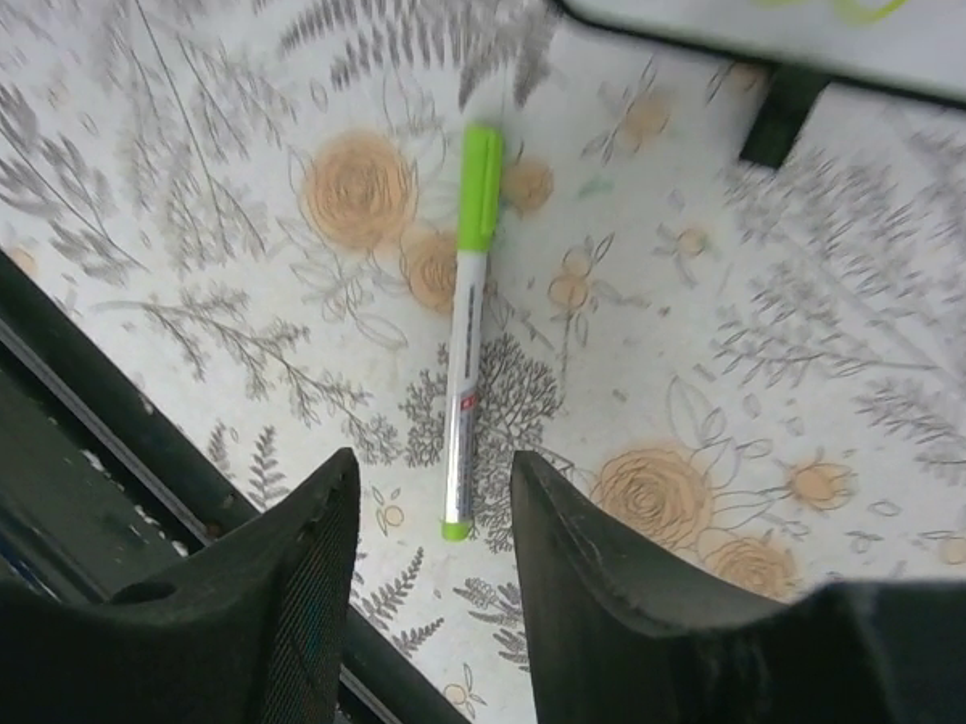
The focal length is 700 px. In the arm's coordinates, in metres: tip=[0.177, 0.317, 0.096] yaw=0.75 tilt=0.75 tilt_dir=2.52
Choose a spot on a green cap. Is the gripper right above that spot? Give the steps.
Green cap: at (478, 187)
Going straight down, the gripper lands at: (492, 392)
Offset right in the image ≈ -0.003 m
Offset up in the image ≈ 0.070 m
Image right, in the arm's axes = (cos(yaw), sin(yaw)) = (cos(0.75), sin(0.75)) = (0.732, 0.682)
Image up, in the arm's axes = (-sin(yaw), cos(yaw)) = (-0.682, 0.732)
Move = offset right × image right + offset up × image up = -0.003 × (0.732, 0.682) + 0.070 × (-0.682, 0.732) = (-0.050, 0.049) m
Target = tip + move = (0.177, 0.317) + (-0.050, 0.049) = (0.127, 0.366) m
Distance to move = √((-0.050)² + 0.049²) = 0.070 m
Lined up (within 0.02 m)? 0.070 ≥ 0.02, so no
